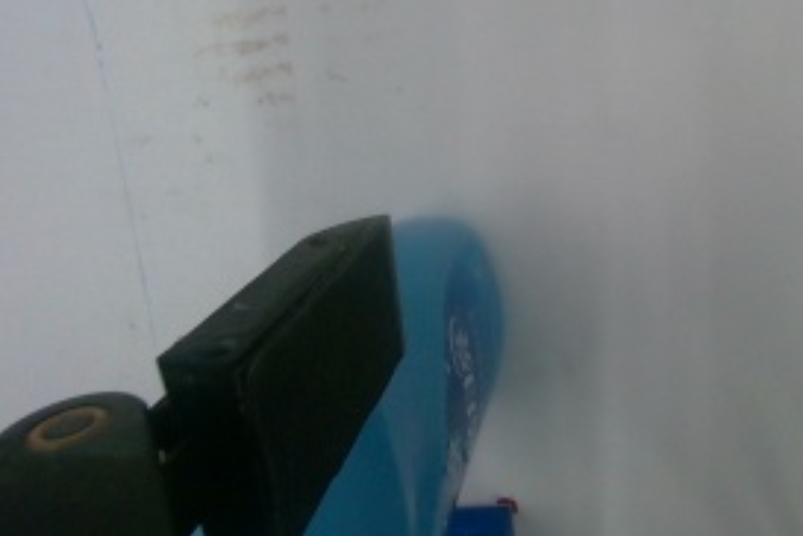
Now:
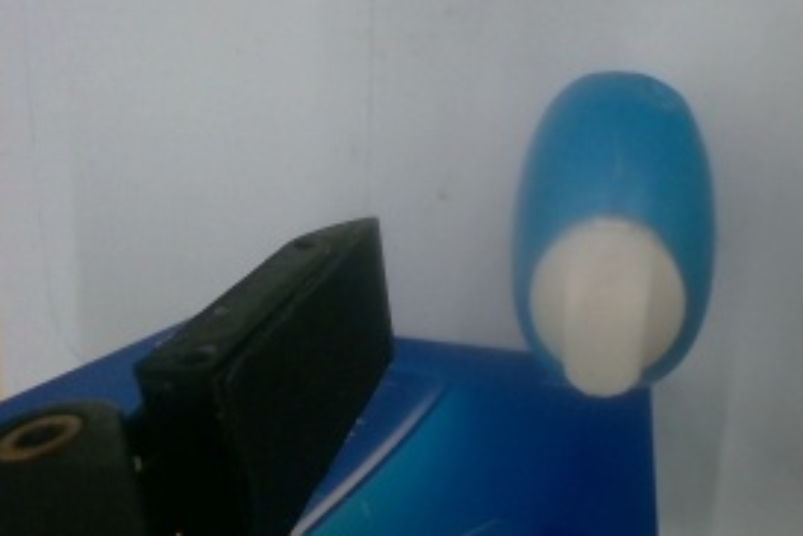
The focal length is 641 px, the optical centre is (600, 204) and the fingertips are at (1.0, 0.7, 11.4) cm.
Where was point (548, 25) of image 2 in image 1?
[327, 161]
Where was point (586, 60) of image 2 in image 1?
[376, 203]
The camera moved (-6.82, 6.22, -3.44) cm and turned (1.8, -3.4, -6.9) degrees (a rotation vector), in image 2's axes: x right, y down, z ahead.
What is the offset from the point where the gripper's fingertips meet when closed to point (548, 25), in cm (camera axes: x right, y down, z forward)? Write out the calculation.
Same point in image 1: (327, 161)
Lens distortion: small
Without the rotation = (327, 161) rotated by (-1.8, 3.4, 6.9) degrees = (377, 152)
Shift in x = 377 − 548 = -171 px
Pixels from centre = 377 − 600 = -223 px
Depth = (focal length × move right − pixels from centre × move ahead) ÷ shift = (641 × (-6.82) − (-223) × (-3.44)) ÷ (-171) = (-4371.62 − 767.12) ÷ (-171) = -5138.74 ÷ (-171) = 30.1 cm
Right of the camera = (x − centre x) × depth ÷ focal length = (548 − 600) × 30.1 ÷ 641 = -2.4 cm
Down from the camera = (y − centre y) × depth ÷ focal length = (25 − 204) × 30.1 ÷ 641 = -8.4 cm
Offset = (right, down, depth) − fingertips = (-2.4, -8.4, 30.1) − (1.0, 0.7, 11.4) = (-3.4, -9.1, 18.7) cm
Is that point where the fingertips would close? no
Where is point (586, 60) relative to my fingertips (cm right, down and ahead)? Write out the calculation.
Same point in image 1: (376, 203)
Lens distortion: small
Without the rotation = (376, 203) rotated by (-1.8, 3.4, 6.9) degrees = (418, 199)
Shift in x = 418 − 586 = -168 px
Pixels from centre = 418 − 600 = -182 px
Depth = (focal length × move right − pixels from centre × move ahead) ÷ shift = (641 × (-6.82) − (-182) × (-3.44)) ÷ (-168) = (-4371.62 − 626.08) ÷ (-168) = -4997.7 ÷ (-168) = 29.7 cm
Right of the camera = (x − centre x) × depth ÷ focal length = (586 − 600) × 29.7 ÷ 641 = -0.6 cm
Down from the camera = (y − centre y) × depth ÷ focal length = (60 − 204) × 29.7 ÷ 641 = -6.7 cm
Offset = (right, down, depth) − fingertips = (-0.6, -6.7, 29.7) − (1.0, 0.7, 11.4) = (-1.6, -7.4, 18.3) cm
Is that point where the fingertips would close? no
